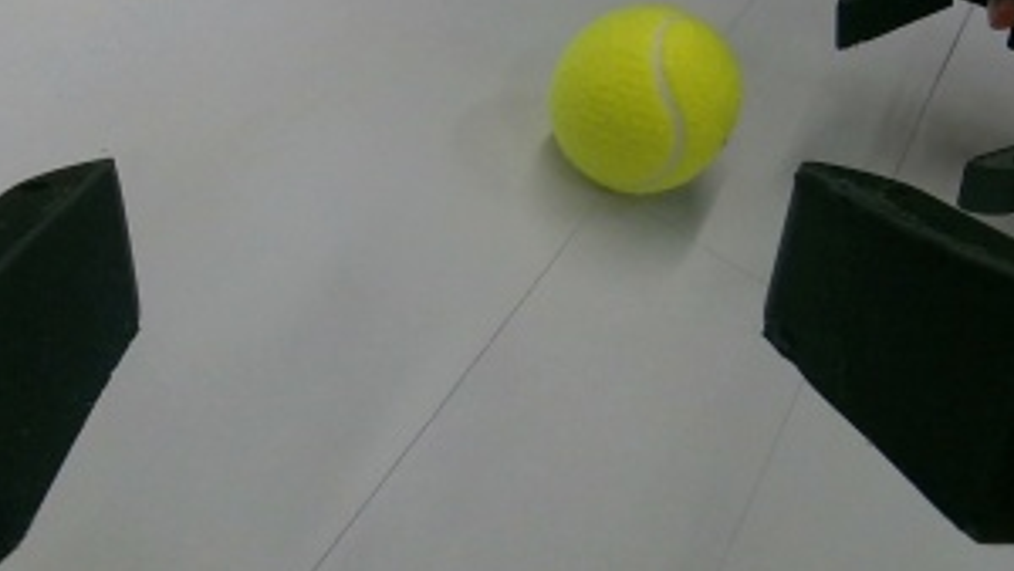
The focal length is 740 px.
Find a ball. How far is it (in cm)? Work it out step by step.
Pixel: (647, 96)
Edge pixels: (602, 183), (686, 13)
Size in pixels = sqrt((686 - 602)^2 + (183 - 13)^2) = 190 px
Physical size ≈ 6.3 cm
Depth = focal length * physical size / size in pixels = 740 * 6.3 / 190 = 24.5 cm
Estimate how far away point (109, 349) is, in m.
0.09
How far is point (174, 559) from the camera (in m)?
0.19
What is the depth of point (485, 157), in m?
0.29
